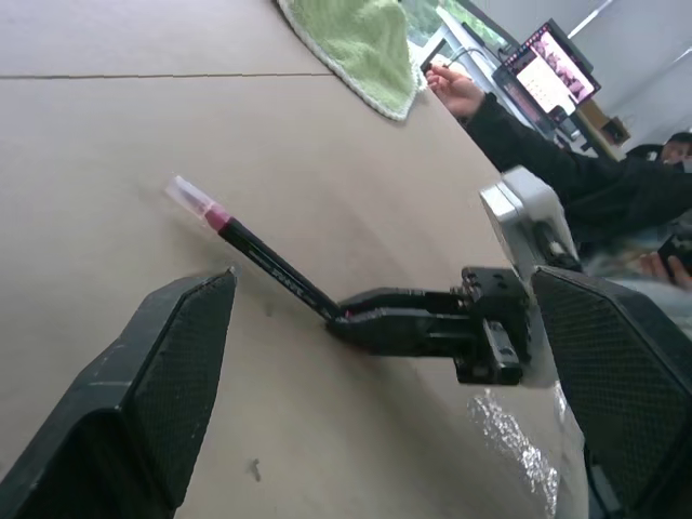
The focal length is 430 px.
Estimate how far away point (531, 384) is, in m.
0.222
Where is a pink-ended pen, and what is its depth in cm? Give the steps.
Pixel: (193, 199)
Opposite edges: (171, 181), (338, 316)
Size in pixels = sqrt((338 - 171)**2 + (316 - 181)**2) = 215 px
Real size ~ 11.2 cm
Distance = focal length * real size / size in pixels = 430 * 11.2 / 215 = 22.4 cm
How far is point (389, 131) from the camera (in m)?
0.451
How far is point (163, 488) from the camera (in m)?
0.065
